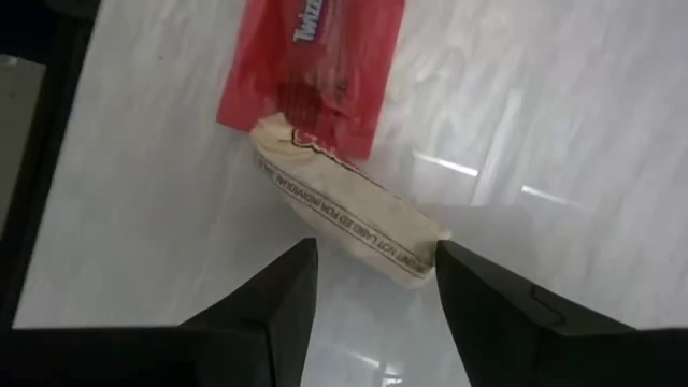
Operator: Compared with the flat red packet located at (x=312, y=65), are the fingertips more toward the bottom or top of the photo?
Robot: The fingertips are closer to the bottom edge than the flat red packet located at (x=312, y=65).
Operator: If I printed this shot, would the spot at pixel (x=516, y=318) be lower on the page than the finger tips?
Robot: Yes.
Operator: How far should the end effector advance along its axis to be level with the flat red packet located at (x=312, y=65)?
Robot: Around 2.8 centimeters forward.
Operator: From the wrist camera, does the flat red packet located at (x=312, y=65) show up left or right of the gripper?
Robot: Pretty sure it's left.
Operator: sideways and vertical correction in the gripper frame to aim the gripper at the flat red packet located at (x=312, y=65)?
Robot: Move 2.2 centimeters left and 5.5 centimeters up.
